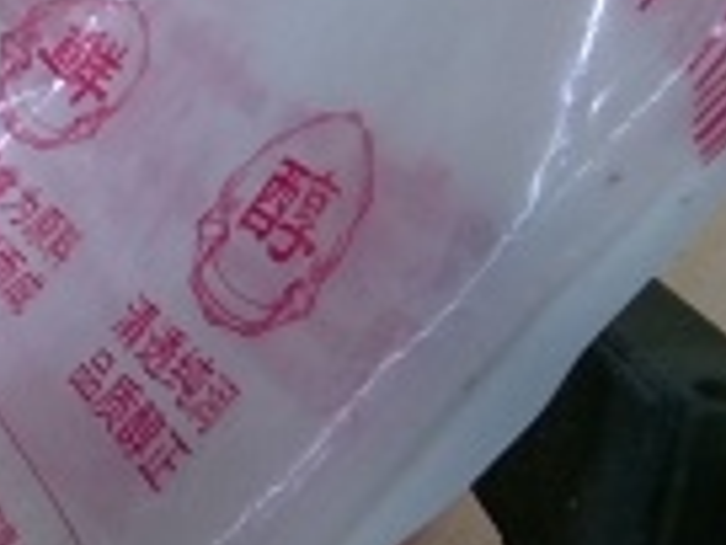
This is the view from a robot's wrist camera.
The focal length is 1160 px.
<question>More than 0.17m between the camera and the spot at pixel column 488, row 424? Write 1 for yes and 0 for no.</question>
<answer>0</answer>
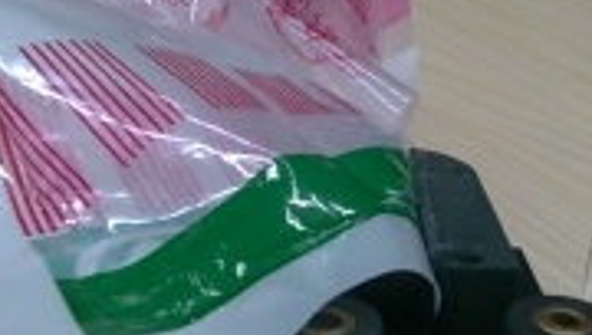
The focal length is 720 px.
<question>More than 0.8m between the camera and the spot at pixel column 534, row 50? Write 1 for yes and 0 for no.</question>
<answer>0</answer>
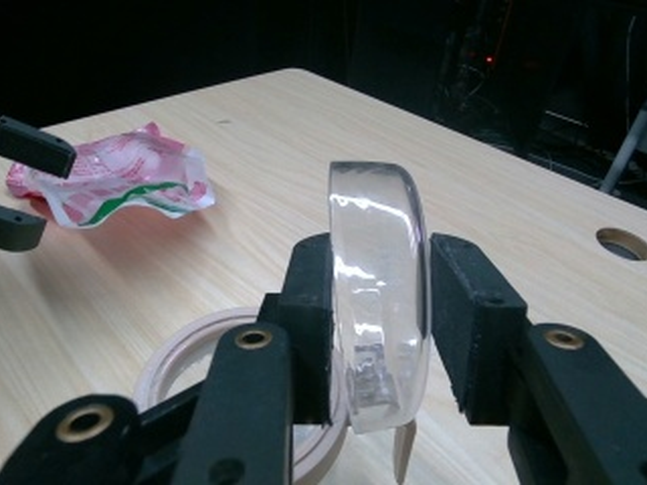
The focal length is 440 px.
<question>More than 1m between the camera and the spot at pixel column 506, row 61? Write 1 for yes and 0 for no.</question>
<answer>1</answer>
